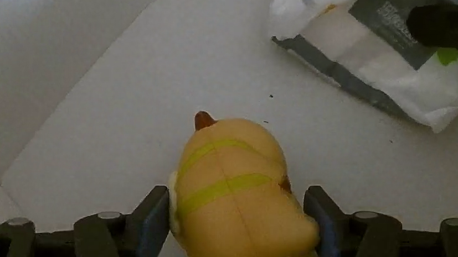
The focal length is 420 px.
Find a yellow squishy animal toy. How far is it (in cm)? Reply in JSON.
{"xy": [241, 225], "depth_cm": 11.6}
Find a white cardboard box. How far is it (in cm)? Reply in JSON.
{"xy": [47, 75], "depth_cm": 18.6}
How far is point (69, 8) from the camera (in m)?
0.173
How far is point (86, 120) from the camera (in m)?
0.204
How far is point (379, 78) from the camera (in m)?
0.192
